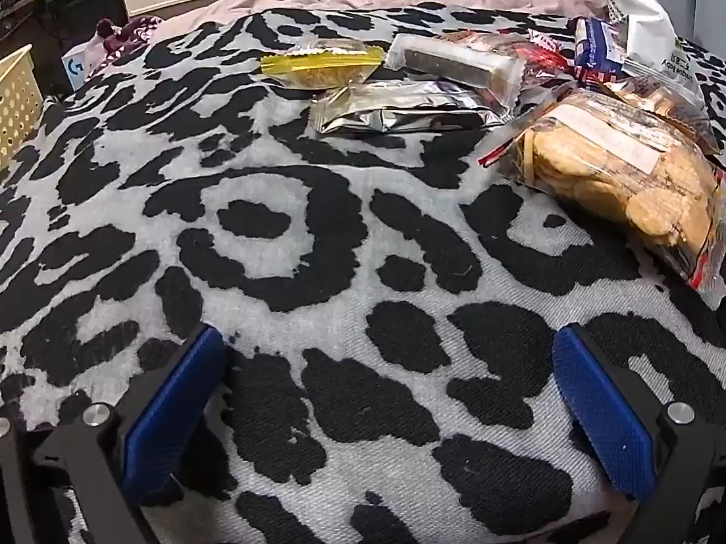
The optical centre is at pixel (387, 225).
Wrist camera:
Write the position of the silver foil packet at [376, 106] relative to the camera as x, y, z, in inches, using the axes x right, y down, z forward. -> (-0.2, -2.0, 7.4)
